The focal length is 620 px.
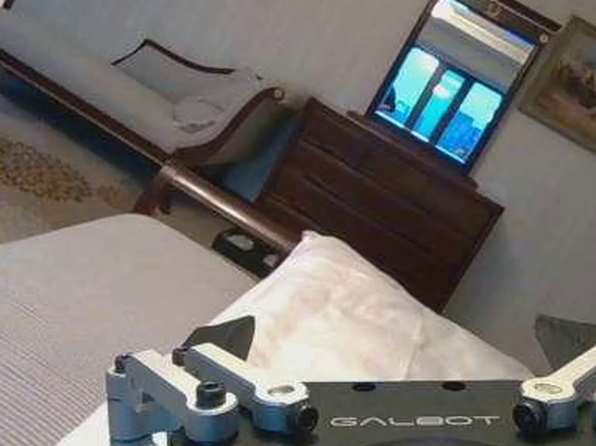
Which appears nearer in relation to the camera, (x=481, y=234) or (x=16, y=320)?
(x=16, y=320)

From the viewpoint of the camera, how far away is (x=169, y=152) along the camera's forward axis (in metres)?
3.117

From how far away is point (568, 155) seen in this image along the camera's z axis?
3.365 meters

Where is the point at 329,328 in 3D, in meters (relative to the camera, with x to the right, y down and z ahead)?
(0.065, 0.204, 1.208)

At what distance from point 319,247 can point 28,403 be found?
901mm

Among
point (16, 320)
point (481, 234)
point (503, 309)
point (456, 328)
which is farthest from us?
point (503, 309)

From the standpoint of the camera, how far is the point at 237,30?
3704mm

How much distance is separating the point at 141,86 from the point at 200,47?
460 millimetres

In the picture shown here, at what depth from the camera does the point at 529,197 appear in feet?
11.313

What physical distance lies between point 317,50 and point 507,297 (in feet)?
6.041

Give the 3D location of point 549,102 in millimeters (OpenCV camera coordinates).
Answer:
(1432, -684, 3342)

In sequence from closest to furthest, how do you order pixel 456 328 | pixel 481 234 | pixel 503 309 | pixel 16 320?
1. pixel 16 320
2. pixel 456 328
3. pixel 481 234
4. pixel 503 309

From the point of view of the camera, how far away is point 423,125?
3510 millimetres

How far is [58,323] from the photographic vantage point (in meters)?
1.122

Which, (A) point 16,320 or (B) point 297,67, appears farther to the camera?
(B) point 297,67

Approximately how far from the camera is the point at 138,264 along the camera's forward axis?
1482 millimetres

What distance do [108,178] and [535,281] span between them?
2.418 m

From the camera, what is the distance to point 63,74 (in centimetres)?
320.6

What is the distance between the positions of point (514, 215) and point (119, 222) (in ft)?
8.231

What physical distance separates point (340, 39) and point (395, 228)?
120.7 centimetres

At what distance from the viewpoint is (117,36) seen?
3.875 m

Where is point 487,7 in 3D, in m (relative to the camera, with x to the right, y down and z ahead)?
(1.068, -1.218, 3.324)

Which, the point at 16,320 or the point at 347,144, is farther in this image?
the point at 347,144
